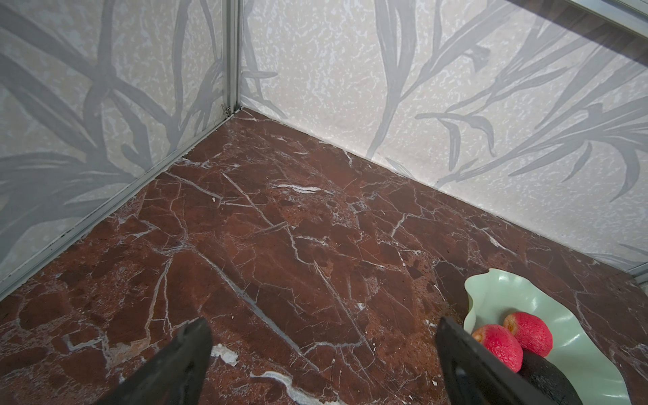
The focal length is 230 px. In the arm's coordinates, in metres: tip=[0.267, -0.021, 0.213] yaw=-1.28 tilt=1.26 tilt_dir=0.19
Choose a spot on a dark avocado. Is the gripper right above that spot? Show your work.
Dark avocado: pixel (547, 382)
Where the gripper would land: (261, 399)
Gap right in the picture ≈ 0.340 m
Gap up in the picture ≈ 0.014 m
Picture right, in the arm's axes = (cos(yaw), sin(yaw)) = (cos(-1.28), sin(-1.28)) = (0.287, -0.958)
Picture up, in the arm's axes = (-sin(yaw), cos(yaw)) = (0.958, 0.287)
Move = gap right * picture right + gap up * picture up = 0.340 * (0.287, -0.958) + 0.014 * (0.958, 0.287) = (0.111, -0.322) m
Target = tip + move = (0.267, -0.021) + (0.111, -0.322) = (0.378, -0.343) m
Length of the move = sqrt(0.111^2 + (-0.322)^2) = 0.341 m
Lined up (within 0.02 m)? 0.341 >= 0.02, so no
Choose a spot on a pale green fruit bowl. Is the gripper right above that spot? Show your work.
Pale green fruit bowl: pixel (491, 291)
Where the gripper would land: (261, 399)
Gap right in the picture ≈ 0.339 m
Gap up in the picture ≈ 0.127 m
Picture right, in the arm's axes = (cos(yaw), sin(yaw)) = (cos(-1.28), sin(-1.28)) = (0.287, -0.958)
Picture up, in the arm's axes = (-sin(yaw), cos(yaw)) = (0.958, 0.287)
Move = gap right * picture right + gap up * picture up = 0.339 * (0.287, -0.958) + 0.127 * (0.958, 0.287) = (0.219, -0.288) m
Target = tip + move = (0.267, -0.021) + (0.219, -0.288) = (0.486, -0.309) m
Length of the move = sqrt(0.219^2 + (-0.288)^2) = 0.362 m
Lined up (within 0.02 m)? 0.362 >= 0.02, so no
